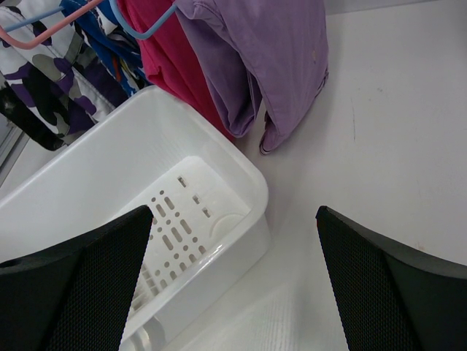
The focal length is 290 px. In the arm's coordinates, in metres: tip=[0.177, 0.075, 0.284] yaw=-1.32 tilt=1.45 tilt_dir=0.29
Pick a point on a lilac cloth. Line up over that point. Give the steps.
Lilac cloth: at (260, 49)
Where the gripper would land: (302, 293)
Offset right in the image ≈ 0.015 m (as if seen from straight overhead; perspective puts the point's pixel left of the landing spot)
Offset up in the image ≈ 0.174 m
Image right, in the arm's axes = (cos(yaw), sin(yaw)) = (cos(-1.32), sin(-1.32)) = (0.248, -0.969)
Image up, in the arm's axes = (-sin(yaw), cos(yaw)) = (0.969, 0.248)
Move = offset right * image right + offset up * image up = 0.015 * (0.248, -0.969) + 0.174 * (0.969, 0.248) = (0.172, 0.029) m
Goal = tip + move = (0.177, 0.075) + (0.172, 0.029) = (0.349, 0.104) m
Distance to move = sqrt(0.172^2 + 0.029^2) = 0.174 m
Lined up before moving (within 0.02 m)? 0.174 >= 0.02, so no
